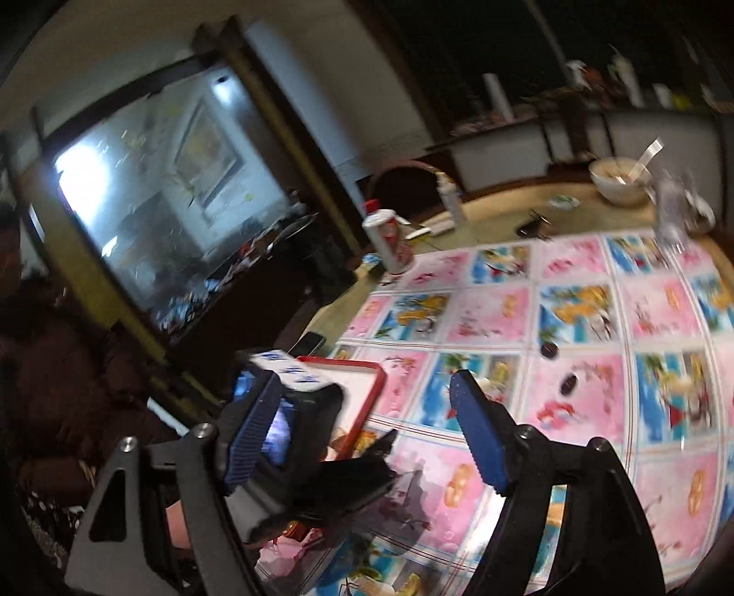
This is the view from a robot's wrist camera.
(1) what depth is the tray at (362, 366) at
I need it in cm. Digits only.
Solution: 45.6
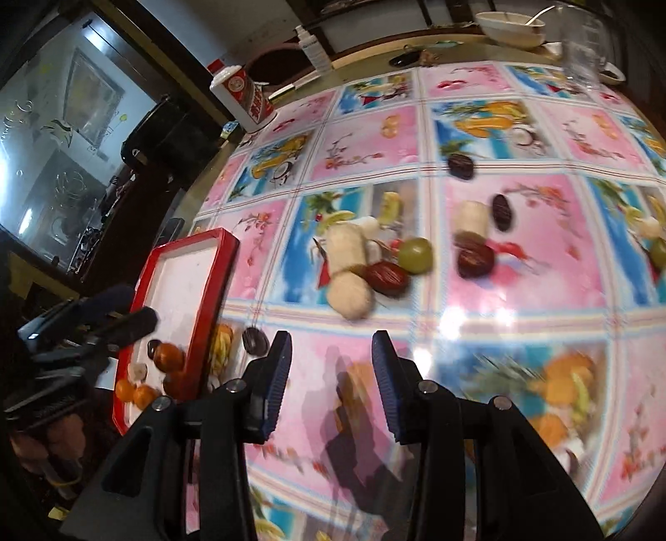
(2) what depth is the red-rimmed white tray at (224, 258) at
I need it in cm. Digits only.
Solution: 26.1
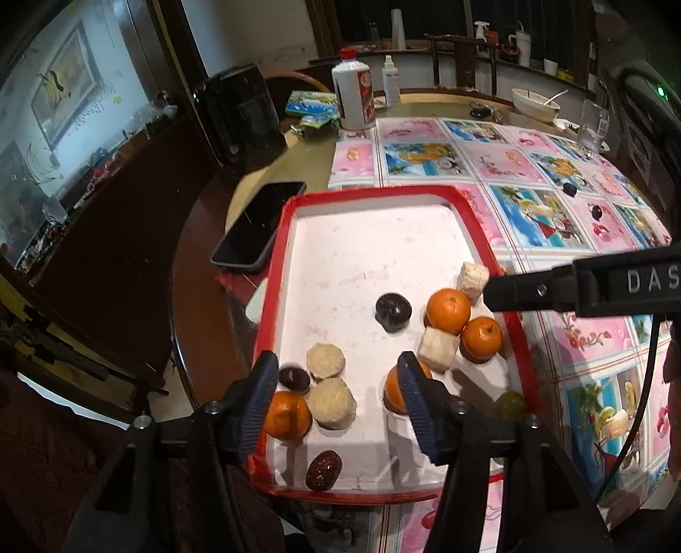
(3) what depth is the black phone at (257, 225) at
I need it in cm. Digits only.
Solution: 31.9
